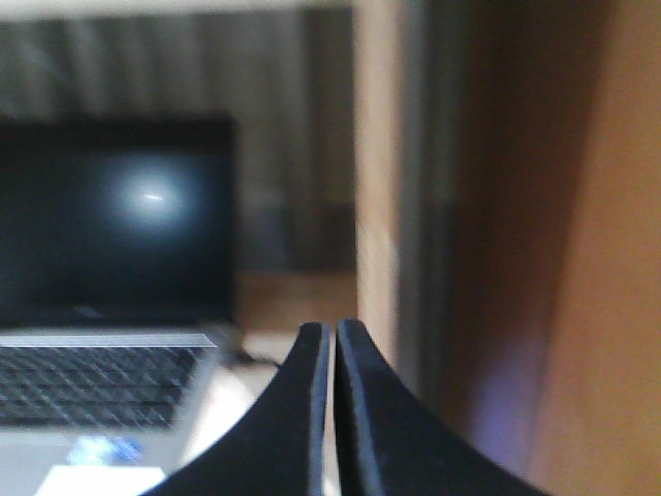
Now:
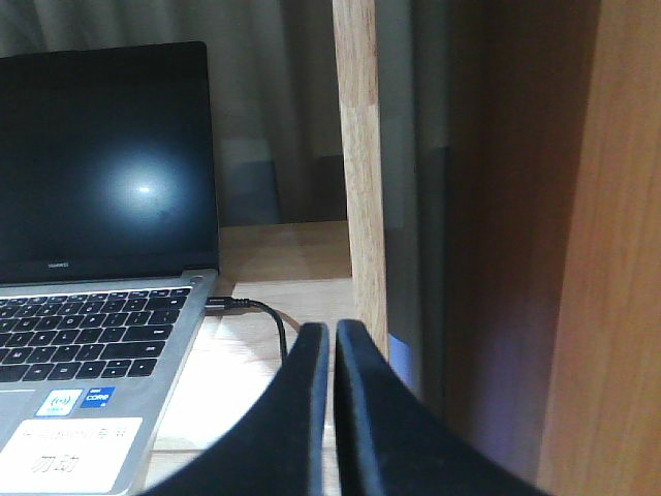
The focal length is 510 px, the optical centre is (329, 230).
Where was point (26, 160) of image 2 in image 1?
[63, 212]
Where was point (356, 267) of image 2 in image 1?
hidden
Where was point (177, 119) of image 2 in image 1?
[203, 181]
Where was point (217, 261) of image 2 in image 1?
[232, 314]
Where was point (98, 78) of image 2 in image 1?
[134, 140]
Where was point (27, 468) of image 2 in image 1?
out of view
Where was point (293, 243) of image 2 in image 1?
[303, 295]
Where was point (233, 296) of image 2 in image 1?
[247, 348]
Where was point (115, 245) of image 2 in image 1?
[139, 294]
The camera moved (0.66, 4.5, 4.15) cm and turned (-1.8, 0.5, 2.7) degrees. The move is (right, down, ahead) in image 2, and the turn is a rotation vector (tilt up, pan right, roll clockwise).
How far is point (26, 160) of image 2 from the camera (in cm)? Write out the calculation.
Match in image 1: (63, 212)
Lens distortion: small
With the camera's turn undone = (63, 212) rotated by (1.8, -0.5, -2.7) degrees = (56, 209)
Parallax in y = 209 − 160 = 49 px
Pixels from centre = 209 − 230 = -21 px
Depth = (focal length × move down − pixels from centre × move ahead) ÷ parallax = (510 × 4.5 − (-21) × 4.15) ÷ 49 = (2295 − (-87.15)) ÷ 49 = 2382.15 ÷ 49 = 48.6 cm
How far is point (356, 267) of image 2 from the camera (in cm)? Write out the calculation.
Match in image 1: hidden, so can't triangulate
Estimated depth ≈ 27.8 cm
